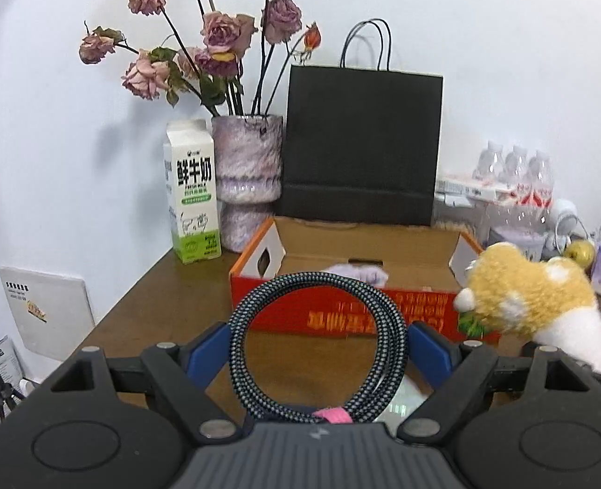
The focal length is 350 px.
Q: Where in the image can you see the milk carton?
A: column 193, row 196
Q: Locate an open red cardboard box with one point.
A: column 350, row 318
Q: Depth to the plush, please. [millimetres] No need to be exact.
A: Approximately 182 mm
